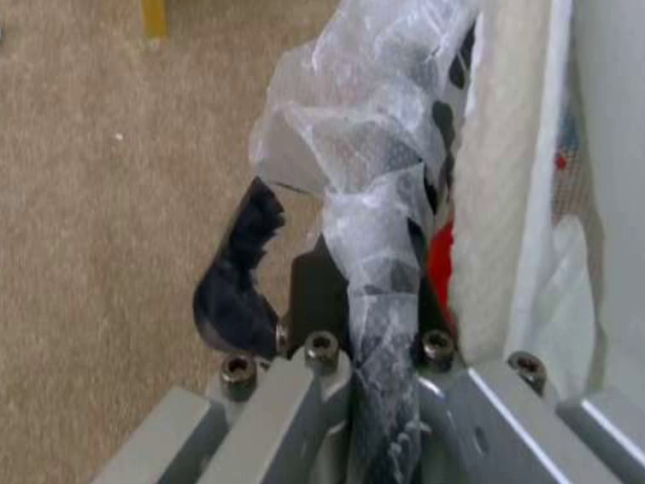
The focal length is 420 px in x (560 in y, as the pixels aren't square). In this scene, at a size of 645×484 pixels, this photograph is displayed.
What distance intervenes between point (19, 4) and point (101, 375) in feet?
1.138

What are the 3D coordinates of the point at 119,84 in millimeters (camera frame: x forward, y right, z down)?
(472, -232, -135)

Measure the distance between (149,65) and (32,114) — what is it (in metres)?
0.130

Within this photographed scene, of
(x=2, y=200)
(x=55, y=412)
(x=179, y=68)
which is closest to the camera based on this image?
(x=55, y=412)

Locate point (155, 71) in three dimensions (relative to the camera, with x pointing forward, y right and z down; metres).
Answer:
(0.487, -0.196, -0.150)

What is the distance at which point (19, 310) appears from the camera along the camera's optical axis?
1.241 ft

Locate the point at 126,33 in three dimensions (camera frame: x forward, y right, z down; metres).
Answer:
(0.494, -0.233, -0.187)

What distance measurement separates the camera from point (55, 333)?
37.9cm

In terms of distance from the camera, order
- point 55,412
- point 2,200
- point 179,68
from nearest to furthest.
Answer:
1. point 55,412
2. point 2,200
3. point 179,68

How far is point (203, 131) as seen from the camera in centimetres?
47.7

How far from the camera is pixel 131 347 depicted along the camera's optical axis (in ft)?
1.279

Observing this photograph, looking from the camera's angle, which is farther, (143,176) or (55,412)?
(143,176)

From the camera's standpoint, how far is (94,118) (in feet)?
1.484

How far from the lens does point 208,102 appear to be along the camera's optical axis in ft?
1.608

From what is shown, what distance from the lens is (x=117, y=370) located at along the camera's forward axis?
382 mm

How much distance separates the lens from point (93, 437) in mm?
361

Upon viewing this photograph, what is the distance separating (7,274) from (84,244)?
6.9cm

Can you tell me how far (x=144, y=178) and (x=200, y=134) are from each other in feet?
0.238

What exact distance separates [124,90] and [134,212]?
117 millimetres

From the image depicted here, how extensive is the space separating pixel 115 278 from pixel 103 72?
19.0 cm

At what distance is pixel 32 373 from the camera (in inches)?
14.37

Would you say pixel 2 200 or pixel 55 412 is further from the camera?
pixel 2 200

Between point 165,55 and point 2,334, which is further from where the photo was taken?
point 165,55
